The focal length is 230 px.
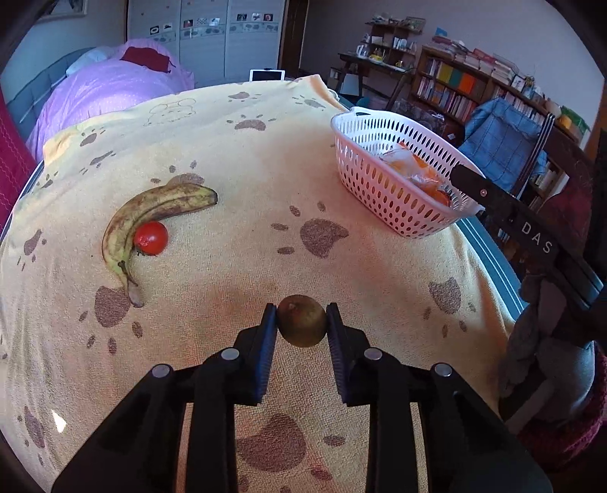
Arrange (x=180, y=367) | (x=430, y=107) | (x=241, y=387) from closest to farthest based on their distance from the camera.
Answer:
(x=241, y=387) → (x=180, y=367) → (x=430, y=107)

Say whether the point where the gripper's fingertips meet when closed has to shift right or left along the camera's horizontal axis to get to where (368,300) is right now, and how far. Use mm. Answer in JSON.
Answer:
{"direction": "right", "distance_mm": 52}

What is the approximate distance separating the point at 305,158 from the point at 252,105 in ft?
0.612

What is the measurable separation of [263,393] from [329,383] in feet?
0.246

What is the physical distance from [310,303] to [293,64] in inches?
223.35

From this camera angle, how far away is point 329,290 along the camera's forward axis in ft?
0.572

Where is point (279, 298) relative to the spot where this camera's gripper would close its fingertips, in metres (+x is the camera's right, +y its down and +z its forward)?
(-0.015, 0.000, 0.035)

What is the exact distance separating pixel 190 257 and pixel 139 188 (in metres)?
0.123

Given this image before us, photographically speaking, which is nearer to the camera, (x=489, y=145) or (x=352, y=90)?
(x=489, y=145)

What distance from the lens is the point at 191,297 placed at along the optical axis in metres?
0.154

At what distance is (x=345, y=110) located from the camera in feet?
1.301

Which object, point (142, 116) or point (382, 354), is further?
point (142, 116)

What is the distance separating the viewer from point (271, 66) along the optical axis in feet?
9.136

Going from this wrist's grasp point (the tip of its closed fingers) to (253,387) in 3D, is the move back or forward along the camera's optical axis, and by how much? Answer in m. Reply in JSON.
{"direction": "back", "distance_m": 0.064}

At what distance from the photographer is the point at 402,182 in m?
0.155

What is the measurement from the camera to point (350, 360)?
7.8 centimetres

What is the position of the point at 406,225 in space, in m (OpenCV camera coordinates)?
(0.093, -0.022, 0.192)

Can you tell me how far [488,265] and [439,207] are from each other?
16.4 cm

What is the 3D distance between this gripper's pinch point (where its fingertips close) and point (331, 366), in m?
0.046

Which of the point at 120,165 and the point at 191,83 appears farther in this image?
the point at 191,83

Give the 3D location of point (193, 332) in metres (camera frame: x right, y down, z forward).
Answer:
(-0.073, 0.055, 0.139)

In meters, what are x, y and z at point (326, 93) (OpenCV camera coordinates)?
(0.053, -0.338, 0.420)

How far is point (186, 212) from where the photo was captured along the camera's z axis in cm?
19.4

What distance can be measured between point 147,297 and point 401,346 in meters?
0.194

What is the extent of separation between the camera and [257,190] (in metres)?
0.228

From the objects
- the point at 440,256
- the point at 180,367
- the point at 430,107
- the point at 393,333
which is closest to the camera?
the point at 180,367

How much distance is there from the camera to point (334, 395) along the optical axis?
0.125 meters
